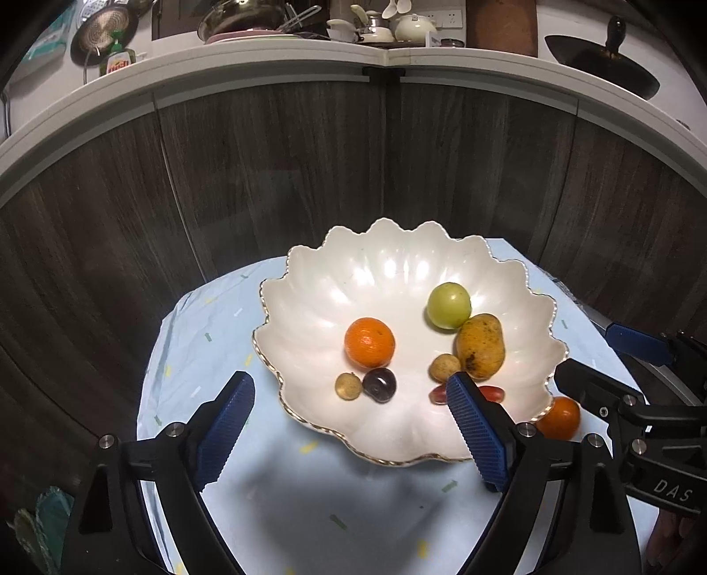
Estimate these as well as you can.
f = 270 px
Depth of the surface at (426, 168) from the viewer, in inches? Approximately 19.3 inches.
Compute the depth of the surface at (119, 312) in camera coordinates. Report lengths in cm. Roughly 30.1 centimeters.
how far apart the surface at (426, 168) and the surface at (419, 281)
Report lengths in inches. Around 12.0 inches, point to point.
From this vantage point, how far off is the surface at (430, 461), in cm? Approximately 18.4 centimeters.
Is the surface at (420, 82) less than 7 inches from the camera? no
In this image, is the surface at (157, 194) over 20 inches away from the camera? no
